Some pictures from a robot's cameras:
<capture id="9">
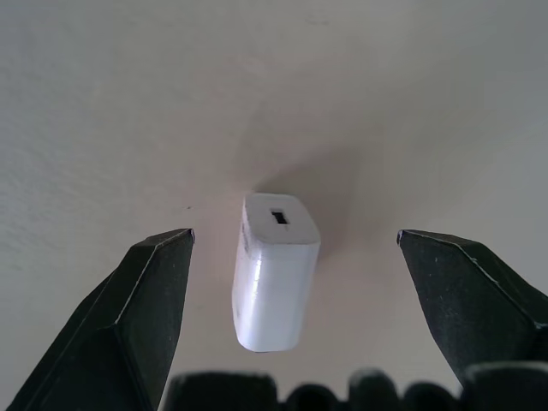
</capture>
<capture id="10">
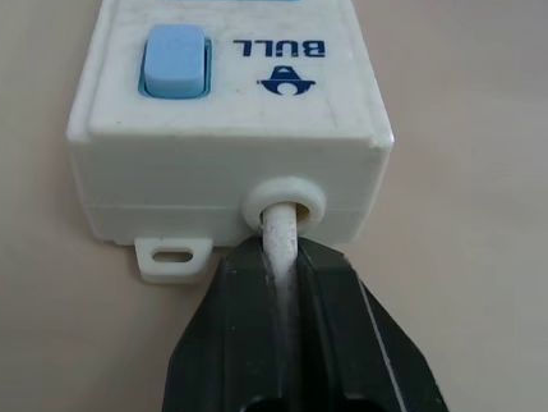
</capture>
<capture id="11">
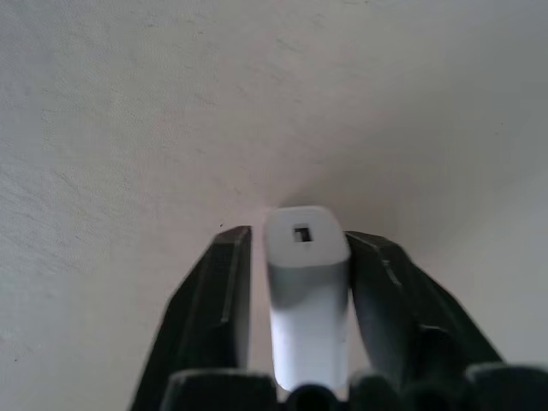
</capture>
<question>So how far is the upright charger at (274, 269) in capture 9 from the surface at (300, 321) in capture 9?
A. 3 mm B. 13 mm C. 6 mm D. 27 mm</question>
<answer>D. 27 mm</answer>
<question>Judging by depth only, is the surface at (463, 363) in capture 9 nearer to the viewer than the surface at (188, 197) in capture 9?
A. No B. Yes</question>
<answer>B. Yes</answer>
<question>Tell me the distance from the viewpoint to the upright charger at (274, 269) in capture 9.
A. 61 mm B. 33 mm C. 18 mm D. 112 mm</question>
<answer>D. 112 mm</answer>
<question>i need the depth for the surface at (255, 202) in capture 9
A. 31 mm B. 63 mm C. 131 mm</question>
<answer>C. 131 mm</answer>
